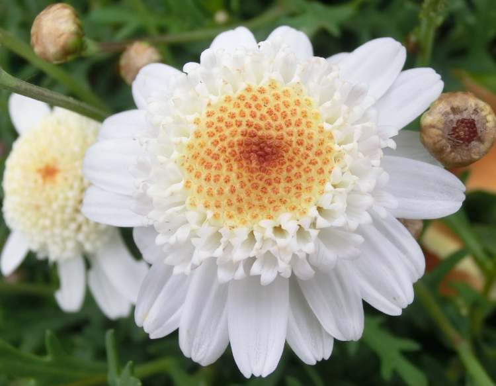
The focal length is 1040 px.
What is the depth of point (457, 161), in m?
0.13
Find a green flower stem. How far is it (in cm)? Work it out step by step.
Position in the image: (192, 35)
Edges: (86, 53), (289, 11)
Apparent span = √((289 − 86)² + (53 − 11)²) = 207 px
True span ≈ 3.5 cm
Depth = focal length × true span / apparent span = 1040 × 3.5 / 207 = 17.6 cm
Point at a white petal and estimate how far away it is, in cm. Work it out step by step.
Position in the image: (204, 316)
Edges: (202, 364), (208, 259)
Apparent span = √((208 − 202)² + (364 − 259)²) = 105 px
True span ≈ 1.3 cm
Depth = focal length × true span / apparent span = 1040 × 1.3 / 105 = 12.9 cm
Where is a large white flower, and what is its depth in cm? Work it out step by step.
Position in the image: (270, 193)
Edges: (143, 254), (442, 85)
Apparent span = √((442 − 143)² + (254 − 85)²) = 343 px
True span ≈ 4.3 cm
Depth = focal length × true span / apparent span = 1040 × 4.3 / 343 = 13.0 cm
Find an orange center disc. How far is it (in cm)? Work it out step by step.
Position in the image: (258, 155)
Edges: (188, 196), (320, 120)
Apparent span = √((320 − 188)² + (196 − 120)²) = 152 px
True span ≈ 1.9 cm
Depth = focal length × true span / apparent span = 1040 × 1.9 / 152 = 13.0 cm
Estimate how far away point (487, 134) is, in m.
0.13
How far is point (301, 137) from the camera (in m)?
0.13
